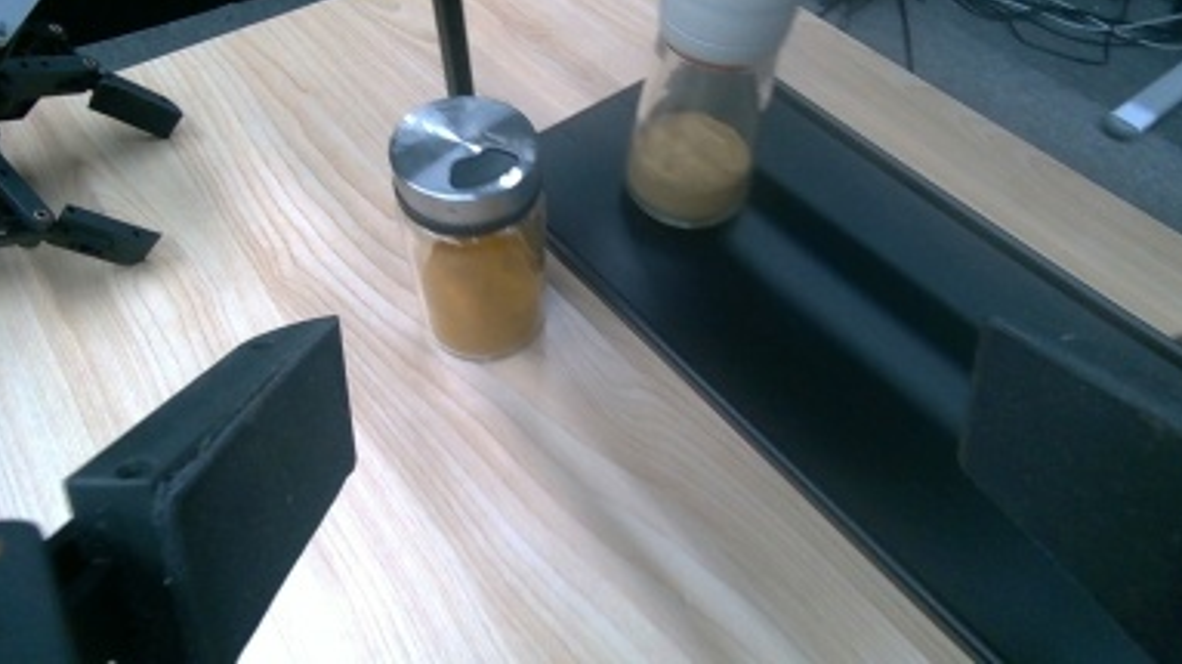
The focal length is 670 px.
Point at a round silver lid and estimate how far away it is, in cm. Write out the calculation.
Position in the image: (464, 146)
Edge pixels: (397, 170), (532, 160)
Size in pixels = √((532 − 397)² + (170 − 160)²) = 135 px
Real size ≈ 5.1 cm
Distance from the camera = focal length × real size ÷ size in pixels = 670 × 5.1 ÷ 135 = 25.3 cm
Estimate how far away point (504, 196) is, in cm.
25.3
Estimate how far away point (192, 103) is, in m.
0.40
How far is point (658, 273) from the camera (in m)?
0.34
